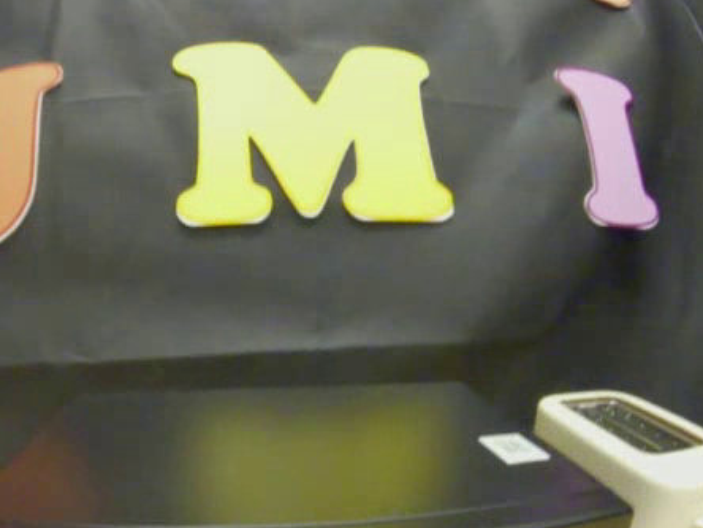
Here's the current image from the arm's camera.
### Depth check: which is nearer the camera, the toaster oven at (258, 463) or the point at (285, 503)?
point at (285, 503)

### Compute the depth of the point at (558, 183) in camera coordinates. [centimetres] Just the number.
71.2

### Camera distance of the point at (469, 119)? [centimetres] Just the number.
70.7

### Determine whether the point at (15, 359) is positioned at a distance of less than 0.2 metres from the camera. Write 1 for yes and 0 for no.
0

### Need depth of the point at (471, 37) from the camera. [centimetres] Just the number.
74.6

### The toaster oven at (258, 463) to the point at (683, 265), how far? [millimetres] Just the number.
844

